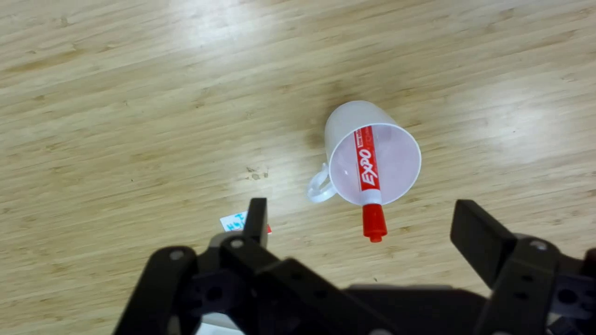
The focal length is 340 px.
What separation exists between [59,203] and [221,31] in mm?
268

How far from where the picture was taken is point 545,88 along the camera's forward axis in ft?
1.073

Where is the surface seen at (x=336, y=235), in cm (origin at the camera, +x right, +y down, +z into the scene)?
(4.6, 7.8, 40.5)

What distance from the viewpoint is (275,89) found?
12.88 inches

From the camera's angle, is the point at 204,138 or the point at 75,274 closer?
the point at 204,138

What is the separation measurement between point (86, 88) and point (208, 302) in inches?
11.76

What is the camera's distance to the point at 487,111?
13.26 inches

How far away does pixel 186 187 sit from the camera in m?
0.374

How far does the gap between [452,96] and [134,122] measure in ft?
1.028

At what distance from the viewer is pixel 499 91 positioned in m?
0.328

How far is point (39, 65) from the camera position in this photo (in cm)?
31.7

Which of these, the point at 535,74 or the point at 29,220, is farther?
the point at 29,220

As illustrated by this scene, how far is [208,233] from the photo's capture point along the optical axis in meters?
0.403

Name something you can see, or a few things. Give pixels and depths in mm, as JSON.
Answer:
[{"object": "desk", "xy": [139, 139], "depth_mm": 349}, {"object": "cup", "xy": [396, 160], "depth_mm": 283}]

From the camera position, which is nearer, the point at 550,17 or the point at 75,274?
the point at 550,17

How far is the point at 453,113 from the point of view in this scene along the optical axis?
337 mm

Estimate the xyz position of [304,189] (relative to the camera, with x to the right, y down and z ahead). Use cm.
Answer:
(0.7, 2.3, 37.7)

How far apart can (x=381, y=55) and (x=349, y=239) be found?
0.697 ft
